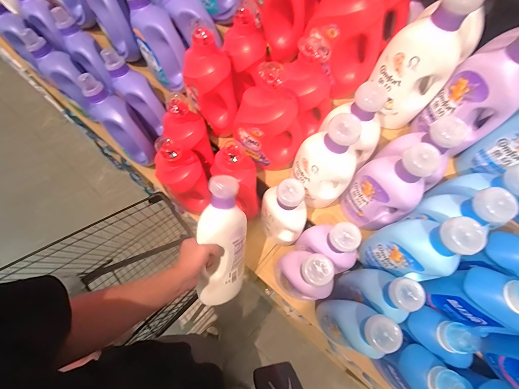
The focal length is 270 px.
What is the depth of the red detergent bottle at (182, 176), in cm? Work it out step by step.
Endpoints: (158, 147), (209, 202)
Actual size ≈ 20.4 cm
Size in the image = √((209 − 158)² + (202 − 147)²) = 75 px
Distance = focal length × actual size / size in the image = 270 × 20.4 / 75 = 73.4 cm
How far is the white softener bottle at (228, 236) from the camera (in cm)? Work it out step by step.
Endpoints: (225, 175), (216, 305)
Actual size ≈ 31.1 cm
Size in the image = √((225 − 216)² + (305 − 175)²) = 130 px
Distance = focal length × actual size / size in the image = 270 × 31.1 / 130 = 64.6 cm
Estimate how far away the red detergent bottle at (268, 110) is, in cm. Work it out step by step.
Endpoints: (268, 62), (268, 170)
Actual size ≈ 27.3 cm
Size in the image = 170 − 62 = 108 px
Distance = focal length × actual size / size in the image = 270 × 27.3 / 108 = 68.2 cm
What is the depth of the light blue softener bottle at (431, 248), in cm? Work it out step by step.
Endpoints: (358, 251), (485, 244)
Actual size ≈ 26.9 cm
Size in the image = √((485 − 358)² + (251 − 244)²) = 127 px
Distance = focal length × actual size / size in the image = 270 × 26.9 / 127 = 57.2 cm
